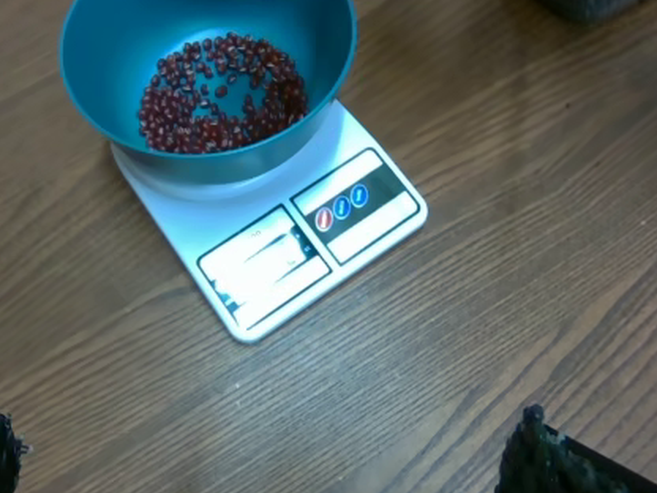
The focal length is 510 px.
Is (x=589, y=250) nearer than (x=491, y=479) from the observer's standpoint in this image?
No

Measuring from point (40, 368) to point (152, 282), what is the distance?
0.089 m

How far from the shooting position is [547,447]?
0.086 metres

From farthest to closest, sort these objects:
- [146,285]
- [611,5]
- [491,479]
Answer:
1. [611,5]
2. [146,285]
3. [491,479]

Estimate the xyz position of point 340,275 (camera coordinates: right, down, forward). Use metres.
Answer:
(0.006, 0.018, 0.325)

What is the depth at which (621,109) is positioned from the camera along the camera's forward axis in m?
0.400

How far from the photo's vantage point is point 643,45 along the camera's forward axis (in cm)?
42.4

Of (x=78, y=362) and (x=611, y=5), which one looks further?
(x=611, y=5)

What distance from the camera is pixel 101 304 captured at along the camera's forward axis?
0.323m

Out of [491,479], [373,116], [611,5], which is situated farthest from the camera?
[611,5]

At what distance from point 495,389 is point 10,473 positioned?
0.283 m

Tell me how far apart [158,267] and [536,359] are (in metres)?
0.246

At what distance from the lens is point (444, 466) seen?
29.9 centimetres

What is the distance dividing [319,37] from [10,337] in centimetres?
27.9

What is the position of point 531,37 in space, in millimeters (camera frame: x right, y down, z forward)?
(156, -163, 424)

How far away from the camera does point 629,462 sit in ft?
1.006

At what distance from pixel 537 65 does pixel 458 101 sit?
7.1 centimetres

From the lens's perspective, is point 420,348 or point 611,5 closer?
point 420,348

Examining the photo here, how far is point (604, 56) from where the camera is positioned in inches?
16.50

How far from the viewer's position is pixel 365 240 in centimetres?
33.4

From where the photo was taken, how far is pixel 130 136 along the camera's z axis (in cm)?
31.8

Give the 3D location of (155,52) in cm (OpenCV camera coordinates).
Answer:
(-11.9, -13.4, 34.5)

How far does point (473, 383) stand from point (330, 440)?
0.303 ft
